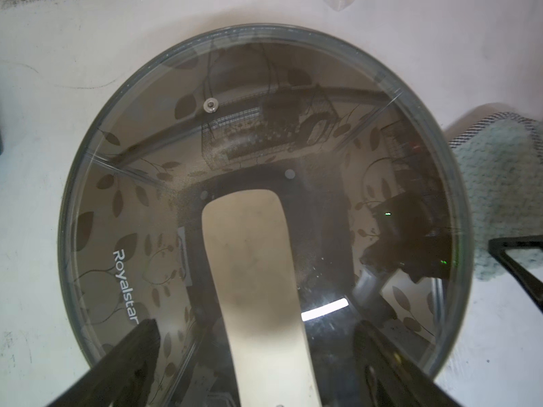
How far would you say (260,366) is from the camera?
0.12 metres

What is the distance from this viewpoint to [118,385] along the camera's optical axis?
0.06 meters

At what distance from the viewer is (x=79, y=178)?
170 millimetres

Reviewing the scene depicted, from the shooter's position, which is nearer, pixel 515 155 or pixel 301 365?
pixel 301 365

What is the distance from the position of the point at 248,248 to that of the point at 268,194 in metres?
0.03

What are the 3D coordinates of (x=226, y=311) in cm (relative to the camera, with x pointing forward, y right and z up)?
(11.1, -2.2, -5.0)

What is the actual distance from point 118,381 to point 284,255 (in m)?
0.07

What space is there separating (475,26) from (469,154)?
135mm

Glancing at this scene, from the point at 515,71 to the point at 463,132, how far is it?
8.4 centimetres

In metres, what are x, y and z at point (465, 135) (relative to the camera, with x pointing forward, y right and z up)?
(0.267, 0.215, 0.071)

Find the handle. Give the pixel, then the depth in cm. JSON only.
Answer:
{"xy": [249, 264], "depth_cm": 11.0}

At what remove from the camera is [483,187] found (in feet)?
0.88

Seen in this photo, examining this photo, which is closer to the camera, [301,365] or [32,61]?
[301,365]

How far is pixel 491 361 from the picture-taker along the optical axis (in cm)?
26.9

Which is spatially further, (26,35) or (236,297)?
(26,35)

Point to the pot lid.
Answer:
[143,159]

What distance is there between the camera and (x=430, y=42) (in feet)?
0.88

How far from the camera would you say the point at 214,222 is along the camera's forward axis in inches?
4.26

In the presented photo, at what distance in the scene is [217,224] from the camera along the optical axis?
0.11 metres
